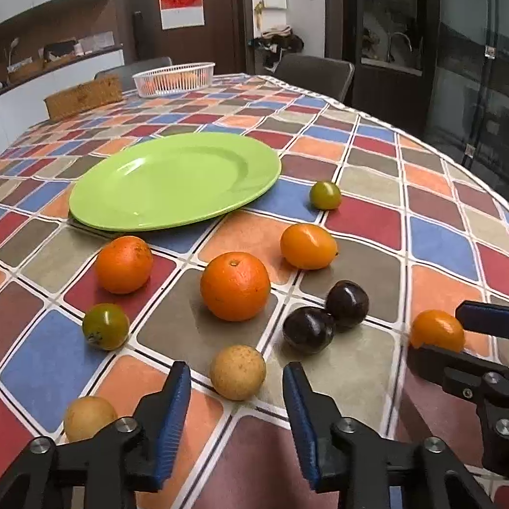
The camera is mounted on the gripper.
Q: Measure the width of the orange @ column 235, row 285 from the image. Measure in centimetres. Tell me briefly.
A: Maybe 3.8 centimetres.
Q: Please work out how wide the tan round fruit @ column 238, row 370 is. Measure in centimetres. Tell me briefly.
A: 2.5 centimetres, roughly.
